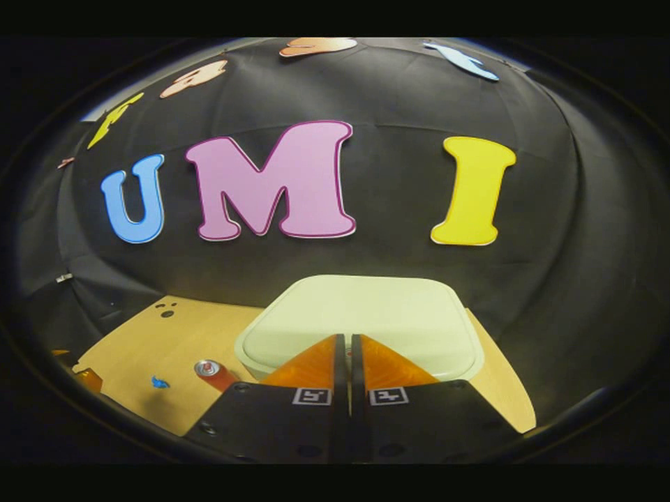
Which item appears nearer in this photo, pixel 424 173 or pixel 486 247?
pixel 424 173

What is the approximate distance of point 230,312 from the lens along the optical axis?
2.002 ft

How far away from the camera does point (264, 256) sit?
0.49m

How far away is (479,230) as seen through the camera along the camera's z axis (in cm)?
40.0

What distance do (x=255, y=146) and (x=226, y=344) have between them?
0.55m

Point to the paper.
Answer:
(160, 382)

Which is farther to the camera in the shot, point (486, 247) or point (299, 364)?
point (486, 247)

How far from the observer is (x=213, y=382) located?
0.24 meters

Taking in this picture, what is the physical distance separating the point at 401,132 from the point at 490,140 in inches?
8.31

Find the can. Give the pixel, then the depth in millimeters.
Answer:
(213,373), 253 millimeters

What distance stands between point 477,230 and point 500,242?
0.311 feet

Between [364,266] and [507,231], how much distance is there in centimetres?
39.0

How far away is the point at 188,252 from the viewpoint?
49.0cm

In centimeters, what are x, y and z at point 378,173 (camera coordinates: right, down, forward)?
(8.0, -16.7, 36.8)

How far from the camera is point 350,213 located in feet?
1.37

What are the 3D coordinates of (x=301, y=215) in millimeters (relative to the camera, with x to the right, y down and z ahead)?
(-68, -84, 425)

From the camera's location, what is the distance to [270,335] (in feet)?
0.56

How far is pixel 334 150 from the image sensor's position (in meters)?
0.35
